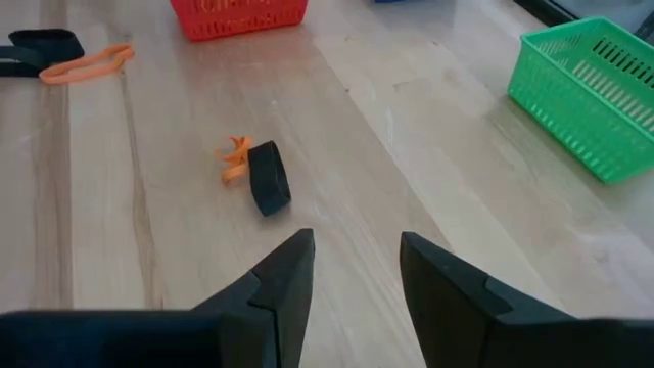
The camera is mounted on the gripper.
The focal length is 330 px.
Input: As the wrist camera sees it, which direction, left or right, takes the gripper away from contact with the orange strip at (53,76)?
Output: right
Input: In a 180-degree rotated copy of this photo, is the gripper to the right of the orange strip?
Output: no
